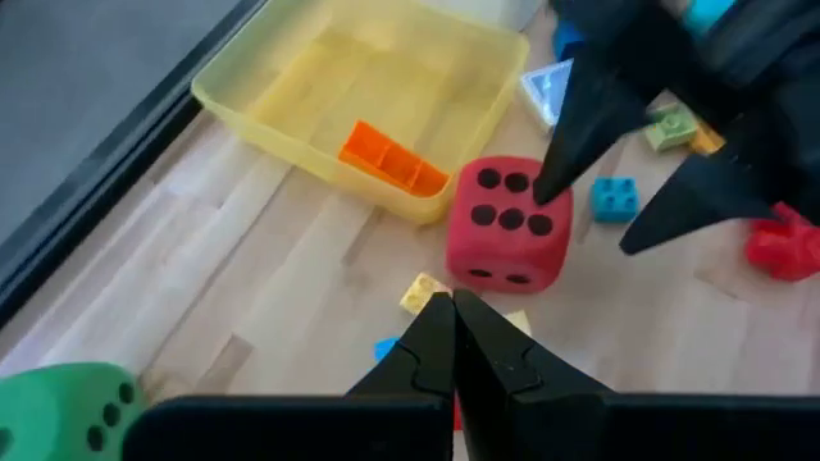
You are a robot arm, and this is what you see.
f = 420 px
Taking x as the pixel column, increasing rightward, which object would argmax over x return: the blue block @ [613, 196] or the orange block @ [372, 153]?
the blue block
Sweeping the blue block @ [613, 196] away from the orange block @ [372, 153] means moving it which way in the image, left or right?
right
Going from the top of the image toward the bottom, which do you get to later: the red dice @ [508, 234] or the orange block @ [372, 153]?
the red dice
